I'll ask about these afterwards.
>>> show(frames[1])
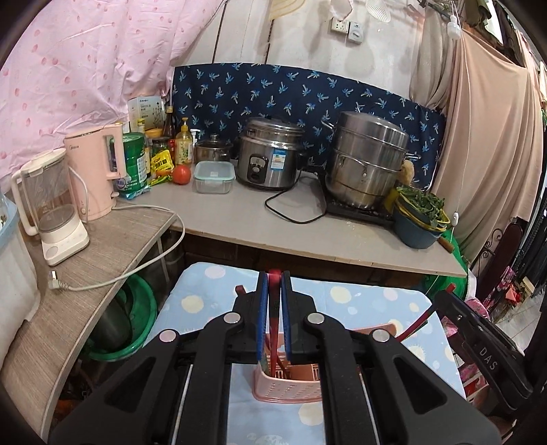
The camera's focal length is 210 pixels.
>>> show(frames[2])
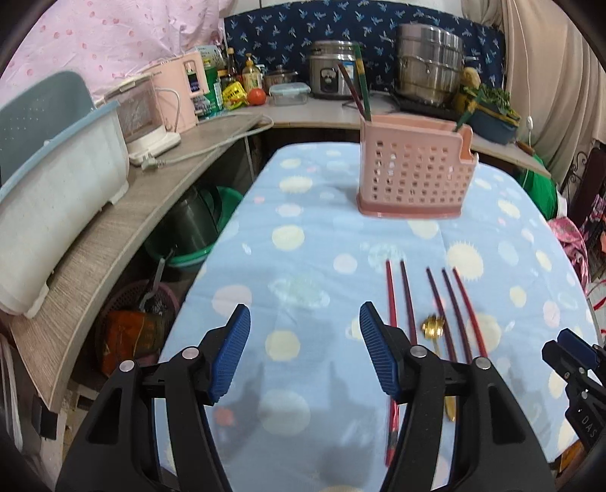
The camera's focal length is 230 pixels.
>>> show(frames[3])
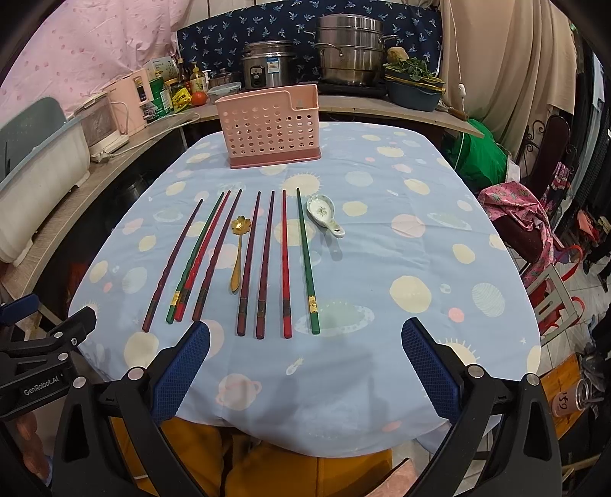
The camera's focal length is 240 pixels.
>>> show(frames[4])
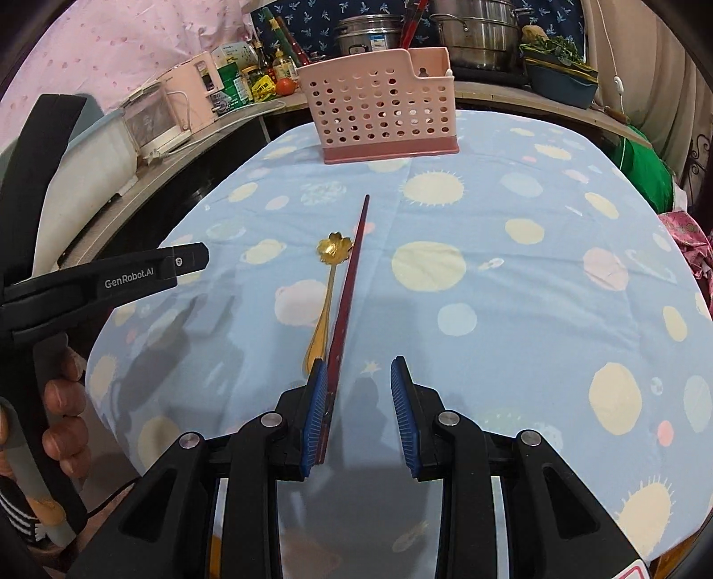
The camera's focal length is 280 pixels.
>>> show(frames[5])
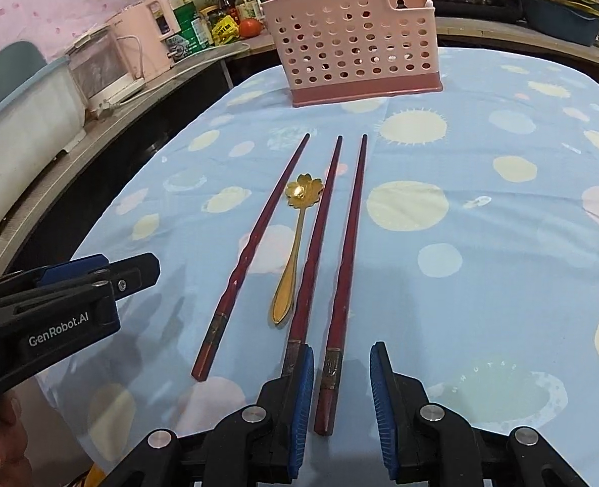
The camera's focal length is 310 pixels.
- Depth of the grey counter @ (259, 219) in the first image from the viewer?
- Approx. 24.8 inches
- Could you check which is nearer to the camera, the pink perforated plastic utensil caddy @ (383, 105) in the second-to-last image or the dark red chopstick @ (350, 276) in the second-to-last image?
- The dark red chopstick
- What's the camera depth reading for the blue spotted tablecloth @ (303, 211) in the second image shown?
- Approx. 14.4 inches
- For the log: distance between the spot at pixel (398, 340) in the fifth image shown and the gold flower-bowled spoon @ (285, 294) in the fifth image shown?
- Approx. 2.6 inches
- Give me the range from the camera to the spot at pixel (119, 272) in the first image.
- Approx. 12.6 inches
